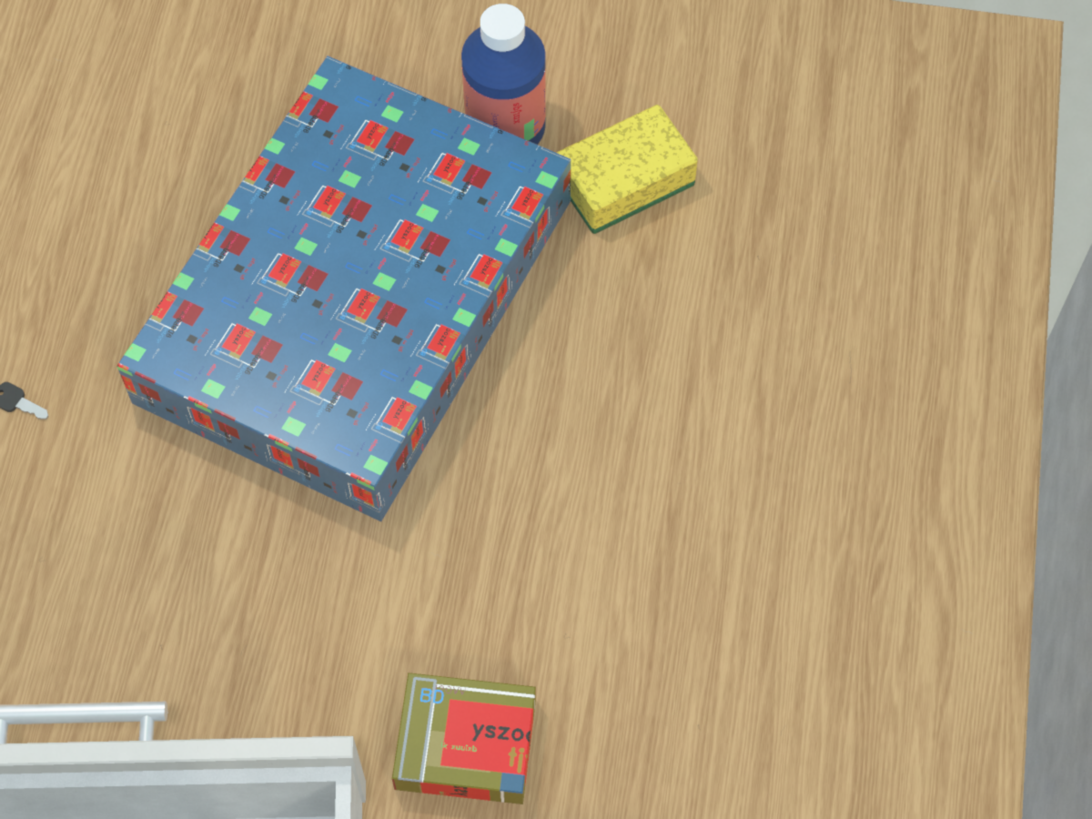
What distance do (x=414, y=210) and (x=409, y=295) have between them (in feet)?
0.217

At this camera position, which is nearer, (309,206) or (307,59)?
(309,206)

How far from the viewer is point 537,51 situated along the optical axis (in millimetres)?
1406

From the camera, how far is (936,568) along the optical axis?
1.334 m

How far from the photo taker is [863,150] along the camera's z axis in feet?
4.854

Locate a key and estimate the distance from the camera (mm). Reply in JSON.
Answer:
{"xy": [18, 401], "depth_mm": 1386}

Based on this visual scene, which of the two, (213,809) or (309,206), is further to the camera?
(309,206)

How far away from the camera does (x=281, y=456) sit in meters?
1.333

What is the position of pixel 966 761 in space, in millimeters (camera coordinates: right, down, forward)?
(263, 220, 1276)

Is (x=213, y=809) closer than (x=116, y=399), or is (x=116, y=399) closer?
(x=213, y=809)

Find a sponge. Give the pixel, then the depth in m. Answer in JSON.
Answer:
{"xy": [629, 168], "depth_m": 1.432}

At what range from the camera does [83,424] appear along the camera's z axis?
54.39 inches

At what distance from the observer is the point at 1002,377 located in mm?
1397

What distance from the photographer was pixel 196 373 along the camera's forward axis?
4.379 ft

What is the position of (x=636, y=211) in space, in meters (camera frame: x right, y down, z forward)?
(0.064, -0.141, 1.452)

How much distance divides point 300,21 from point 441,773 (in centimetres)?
60.0

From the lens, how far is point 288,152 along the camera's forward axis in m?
1.411

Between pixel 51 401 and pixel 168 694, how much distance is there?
0.754 ft

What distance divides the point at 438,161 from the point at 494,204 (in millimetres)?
52
